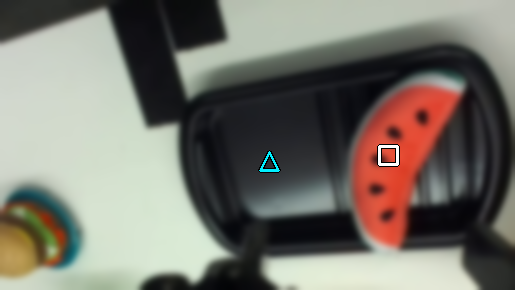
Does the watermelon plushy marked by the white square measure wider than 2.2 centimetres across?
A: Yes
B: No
A
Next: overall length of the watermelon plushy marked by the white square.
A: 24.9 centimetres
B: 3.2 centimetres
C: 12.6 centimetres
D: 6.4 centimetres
C
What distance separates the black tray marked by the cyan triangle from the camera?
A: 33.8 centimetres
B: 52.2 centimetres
A
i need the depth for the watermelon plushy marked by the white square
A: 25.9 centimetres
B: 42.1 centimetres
A
